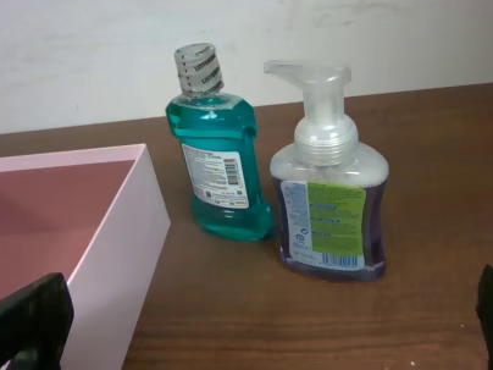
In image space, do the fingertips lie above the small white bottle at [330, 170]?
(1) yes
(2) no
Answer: (2)
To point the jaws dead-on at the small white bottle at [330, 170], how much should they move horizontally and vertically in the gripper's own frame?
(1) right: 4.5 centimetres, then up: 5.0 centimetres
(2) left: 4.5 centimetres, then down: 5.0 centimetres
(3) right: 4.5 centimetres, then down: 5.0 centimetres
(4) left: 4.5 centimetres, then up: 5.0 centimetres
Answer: (3)
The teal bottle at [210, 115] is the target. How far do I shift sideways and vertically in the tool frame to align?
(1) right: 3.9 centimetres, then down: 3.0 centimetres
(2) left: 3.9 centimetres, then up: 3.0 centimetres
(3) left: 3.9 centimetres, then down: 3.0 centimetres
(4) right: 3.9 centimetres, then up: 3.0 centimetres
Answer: (3)
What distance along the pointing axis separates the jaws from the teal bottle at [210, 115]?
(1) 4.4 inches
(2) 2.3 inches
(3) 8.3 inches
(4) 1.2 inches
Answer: (3)
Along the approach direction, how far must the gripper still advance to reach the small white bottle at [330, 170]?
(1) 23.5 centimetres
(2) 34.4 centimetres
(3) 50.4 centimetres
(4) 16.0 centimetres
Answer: (4)
